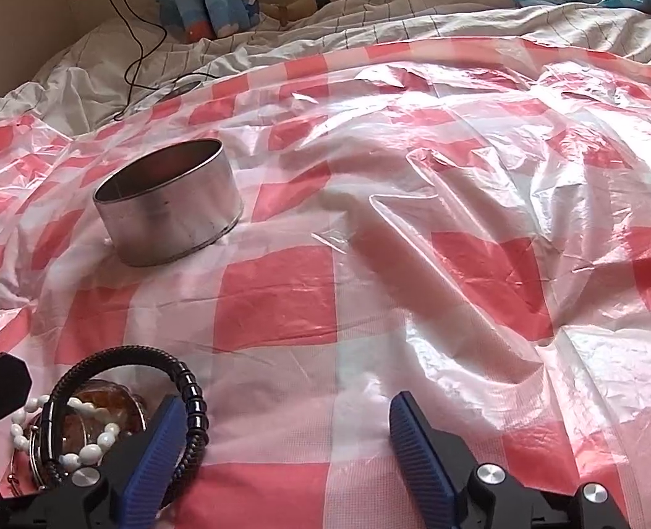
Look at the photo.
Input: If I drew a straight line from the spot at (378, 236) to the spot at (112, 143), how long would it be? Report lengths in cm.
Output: About 48.3 cm.
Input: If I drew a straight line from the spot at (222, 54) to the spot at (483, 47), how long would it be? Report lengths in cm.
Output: About 58.2 cm.
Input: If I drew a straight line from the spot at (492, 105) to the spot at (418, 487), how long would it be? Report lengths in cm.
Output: About 35.4 cm.
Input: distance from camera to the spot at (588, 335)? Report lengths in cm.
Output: About 13.6 cm.
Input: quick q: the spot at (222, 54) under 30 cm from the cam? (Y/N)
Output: N.
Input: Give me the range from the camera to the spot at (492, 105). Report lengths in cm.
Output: About 32.7 cm.
